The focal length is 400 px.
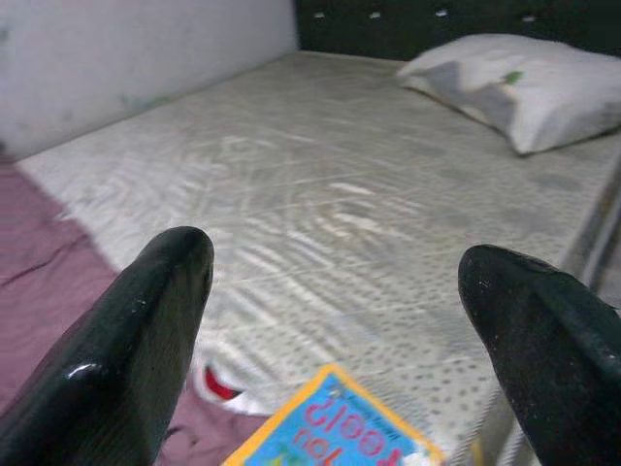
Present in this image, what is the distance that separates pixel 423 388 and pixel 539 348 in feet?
1.413

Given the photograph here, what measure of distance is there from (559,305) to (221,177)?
2.896 feet

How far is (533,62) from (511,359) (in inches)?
41.96

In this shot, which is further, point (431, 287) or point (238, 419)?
point (431, 287)

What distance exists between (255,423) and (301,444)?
2.24 inches

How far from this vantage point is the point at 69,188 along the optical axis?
94.0 centimetres

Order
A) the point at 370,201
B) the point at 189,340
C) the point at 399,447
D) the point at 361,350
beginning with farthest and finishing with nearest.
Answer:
the point at 370,201
the point at 361,350
the point at 399,447
the point at 189,340

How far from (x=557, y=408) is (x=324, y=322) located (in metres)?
0.480

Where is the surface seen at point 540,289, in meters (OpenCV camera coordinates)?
(0.042, 0.010, 0.072)

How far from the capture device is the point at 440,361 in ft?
1.603

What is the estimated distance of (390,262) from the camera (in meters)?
0.629

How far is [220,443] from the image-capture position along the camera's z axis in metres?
0.407

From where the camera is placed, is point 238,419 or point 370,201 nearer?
point 238,419

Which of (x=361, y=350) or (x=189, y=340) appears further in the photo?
(x=361, y=350)

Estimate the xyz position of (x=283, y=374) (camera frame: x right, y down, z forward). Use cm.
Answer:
(-3.5, 17.1, 47.8)

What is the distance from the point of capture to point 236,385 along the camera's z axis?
47.1 centimetres

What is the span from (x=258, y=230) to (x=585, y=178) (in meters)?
0.647

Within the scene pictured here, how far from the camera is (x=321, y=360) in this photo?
1.606 ft

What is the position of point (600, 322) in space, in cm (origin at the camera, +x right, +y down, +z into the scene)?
(4.6, 1.4, 6.2)

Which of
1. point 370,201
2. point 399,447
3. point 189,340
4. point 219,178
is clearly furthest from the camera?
point 219,178

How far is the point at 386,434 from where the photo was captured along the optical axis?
0.409 metres

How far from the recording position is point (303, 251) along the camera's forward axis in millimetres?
665

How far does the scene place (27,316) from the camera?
1.927 feet
